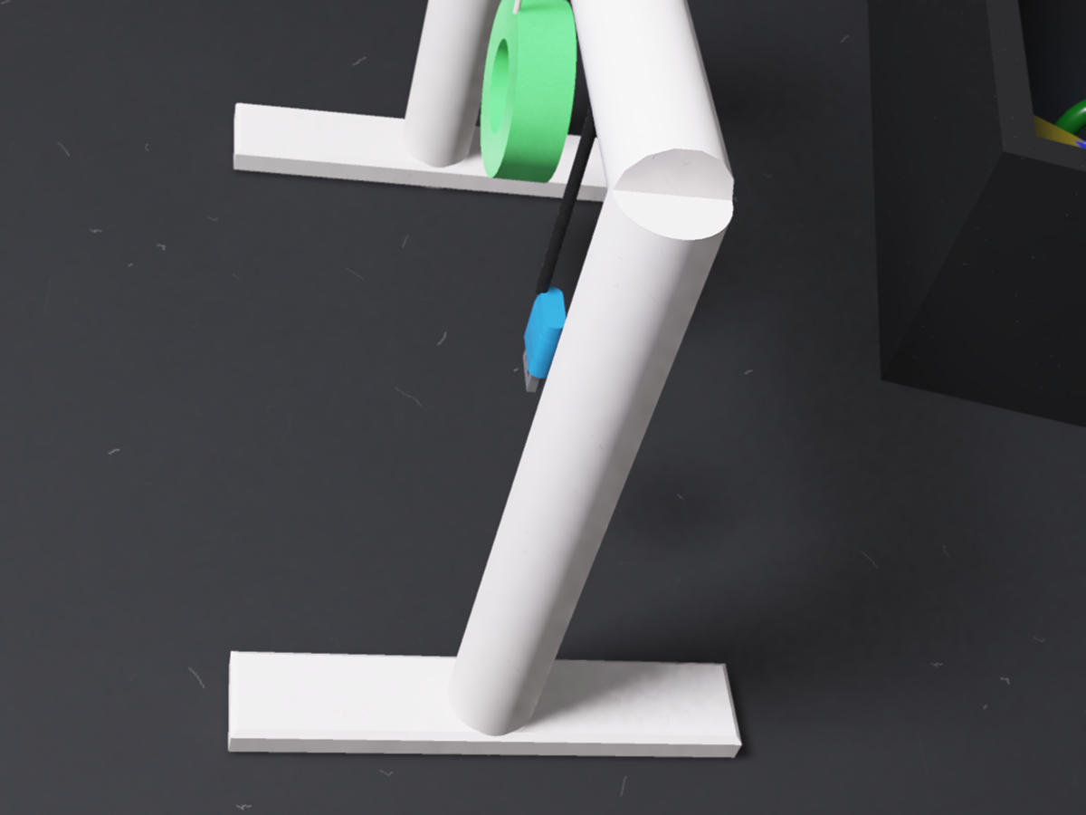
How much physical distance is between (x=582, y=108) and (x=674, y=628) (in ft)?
0.888

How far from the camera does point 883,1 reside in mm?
833

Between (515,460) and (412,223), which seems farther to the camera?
(412,223)

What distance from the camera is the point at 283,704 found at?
1.727 feet

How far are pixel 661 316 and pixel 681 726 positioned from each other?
0.643 feet

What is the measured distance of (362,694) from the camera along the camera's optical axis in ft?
1.753

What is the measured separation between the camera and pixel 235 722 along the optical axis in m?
0.520

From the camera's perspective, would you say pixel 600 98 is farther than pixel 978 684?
No

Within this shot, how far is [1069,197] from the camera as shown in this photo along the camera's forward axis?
61.5 centimetres

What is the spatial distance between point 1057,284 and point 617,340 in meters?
0.298

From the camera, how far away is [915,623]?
0.615 m

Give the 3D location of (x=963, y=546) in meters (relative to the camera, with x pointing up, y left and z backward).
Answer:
(-0.051, -0.155, -0.644)

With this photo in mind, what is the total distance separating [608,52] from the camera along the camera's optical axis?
15.98 inches

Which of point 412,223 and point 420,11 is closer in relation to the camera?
point 412,223

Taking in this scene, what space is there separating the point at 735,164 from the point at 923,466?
0.172 m

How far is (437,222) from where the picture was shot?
0.697 meters

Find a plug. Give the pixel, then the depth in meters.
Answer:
(543,337), 0.502 meters

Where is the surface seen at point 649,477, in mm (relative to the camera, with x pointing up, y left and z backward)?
(-25, -38, -633)
